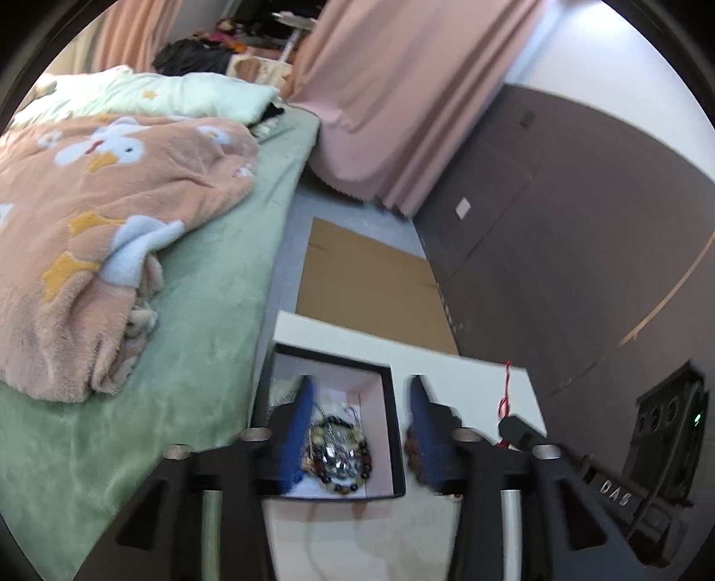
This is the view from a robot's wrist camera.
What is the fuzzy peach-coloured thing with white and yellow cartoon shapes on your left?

A blanket

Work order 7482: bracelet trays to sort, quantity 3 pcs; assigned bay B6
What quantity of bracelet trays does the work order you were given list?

3 pcs

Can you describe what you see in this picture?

Your gripper is over a white table holding an open box of beaded jewelry, beside a bed with a green sheet and a peach blanket, with pink curtains and a dark wall behind.

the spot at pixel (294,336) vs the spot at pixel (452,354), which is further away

the spot at pixel (452,354)

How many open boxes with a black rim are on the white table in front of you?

There is one open box with a black rim.

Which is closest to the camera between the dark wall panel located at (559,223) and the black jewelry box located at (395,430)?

the black jewelry box

